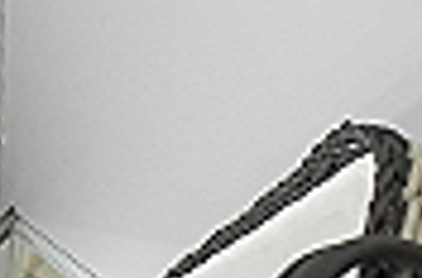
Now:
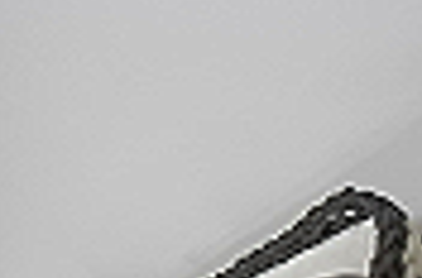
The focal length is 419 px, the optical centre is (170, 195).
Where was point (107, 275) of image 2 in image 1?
[264, 141]
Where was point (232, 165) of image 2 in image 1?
[388, 12]
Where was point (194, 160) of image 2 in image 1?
[353, 15]
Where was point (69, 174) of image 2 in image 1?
[239, 51]
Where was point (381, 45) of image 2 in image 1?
out of view
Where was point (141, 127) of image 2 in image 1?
out of view
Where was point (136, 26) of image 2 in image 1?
out of view
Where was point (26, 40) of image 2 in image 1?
out of view
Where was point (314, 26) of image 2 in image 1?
out of view
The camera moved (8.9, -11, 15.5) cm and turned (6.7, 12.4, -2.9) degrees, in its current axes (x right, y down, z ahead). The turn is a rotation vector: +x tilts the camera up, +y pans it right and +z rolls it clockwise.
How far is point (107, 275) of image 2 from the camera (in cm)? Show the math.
In image 1: (264, 141)
Lens distortion: small
Without the rotation = (264, 141) rotated by (-6.7, -12.4, 2.9) degrees = (173, 194)
Parallax in y = 194 − 275 = -81 px
Pixels from centre = 194 − 195 = -1 px
Depth = (focal length × move down − pixels from centre × move ahead) / parallax = (419 × (-11) − (-1) × 15.5) / (-81) = (-4609 − (-15.5)) / (-81) = -4593.5 / (-81) = 56.7 cm
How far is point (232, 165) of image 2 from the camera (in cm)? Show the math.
In image 1: (388, 12)
Lens distortion: small
Without the rotation = (388, 12) rotated by (-6.7, -12.4, 2.9) degrees = (283, 88)
Parallax in y = 88 − 165 = -77 px
Pixels from centre = 88 − 195 = -107 px
Depth = (focal length × move down − pixels from centre × move ahead) / parallax = (419 × (-11) − (-107) × 15.5) / (-77) = (-4609 − (-1658.5)) / (-77) = -2950.5 / (-77) = 38.3 cm
